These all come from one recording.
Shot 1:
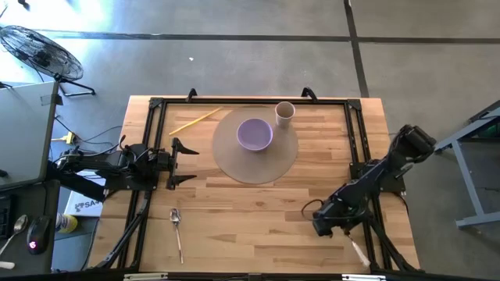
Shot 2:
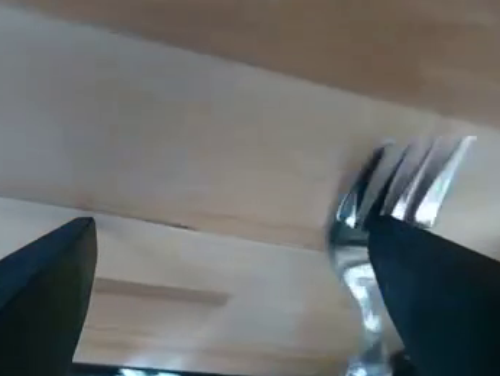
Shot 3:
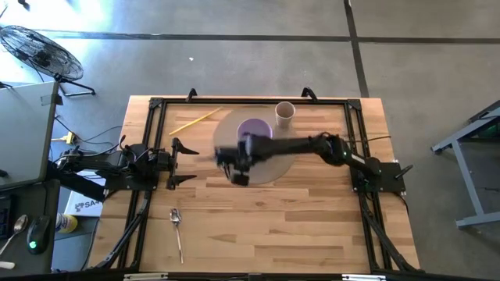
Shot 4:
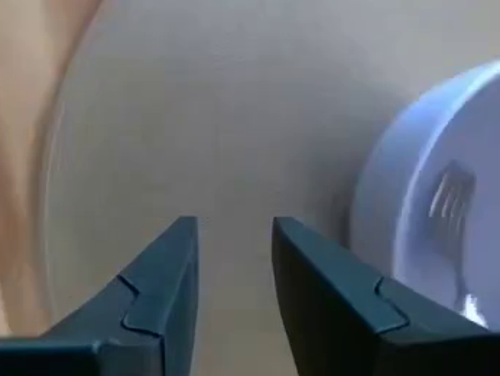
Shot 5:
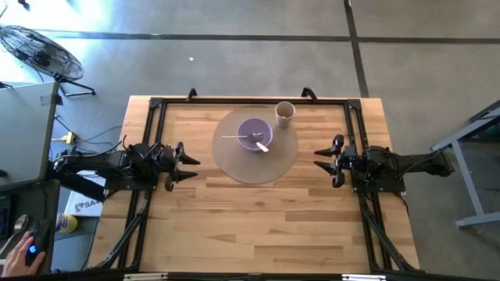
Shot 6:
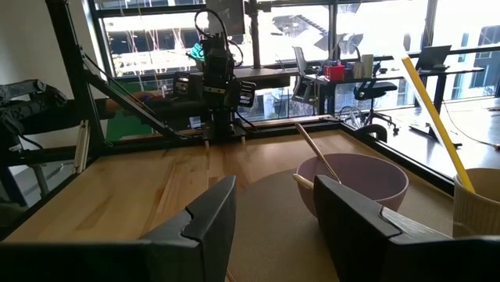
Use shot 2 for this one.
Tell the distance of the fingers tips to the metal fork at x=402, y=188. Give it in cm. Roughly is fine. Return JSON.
{"value_cm": 4}

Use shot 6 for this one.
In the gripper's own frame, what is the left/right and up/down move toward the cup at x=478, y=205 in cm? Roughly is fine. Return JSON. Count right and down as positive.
{"right_cm": 20, "down_cm": 9}

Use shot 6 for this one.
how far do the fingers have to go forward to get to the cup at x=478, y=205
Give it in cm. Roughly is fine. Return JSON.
{"value_cm": 11}

